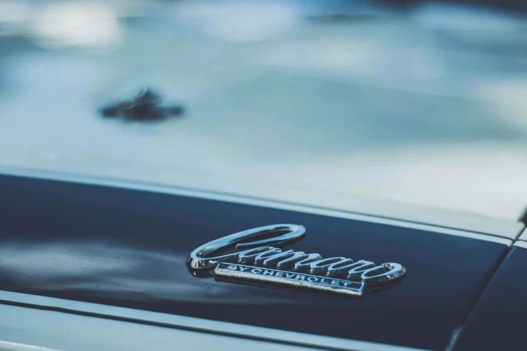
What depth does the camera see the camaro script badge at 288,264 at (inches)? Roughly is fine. 26
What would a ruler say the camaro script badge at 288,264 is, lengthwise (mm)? 146
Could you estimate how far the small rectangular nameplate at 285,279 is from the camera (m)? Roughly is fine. 0.63
